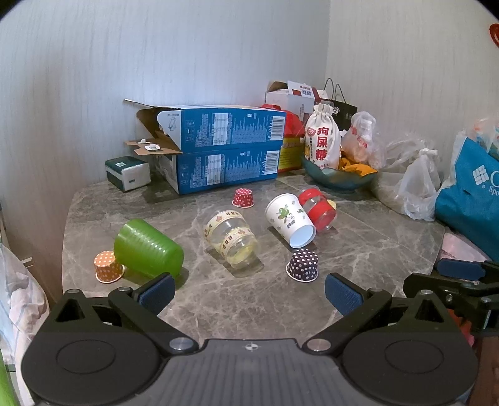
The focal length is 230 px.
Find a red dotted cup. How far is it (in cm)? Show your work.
Location: (243, 196)
Opposite edges: (233, 198), (253, 198)
Apparent span = 253 - 233 = 20 px
Actual span ≈ 4.2 cm
Distance from the camera = focal length · actual span / apparent span = 230 · 4.2 / 20 = 48.3 cm
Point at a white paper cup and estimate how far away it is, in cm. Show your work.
Location: (284, 212)
Opposite edges: (276, 229), (305, 212)
Apparent span = √((305 - 276)² + (229 - 212)²) = 34 px
Actual span ≈ 5.5 cm
Distance from the camera = focal length · actual span / apparent span = 230 · 5.5 / 34 = 37.2 cm
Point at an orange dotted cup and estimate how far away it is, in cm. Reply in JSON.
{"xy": [109, 271], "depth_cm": 27.6}
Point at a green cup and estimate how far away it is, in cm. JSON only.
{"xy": [142, 248], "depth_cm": 27.0}
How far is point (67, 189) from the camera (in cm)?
53.9
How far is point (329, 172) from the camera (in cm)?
57.4
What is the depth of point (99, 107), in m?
0.503
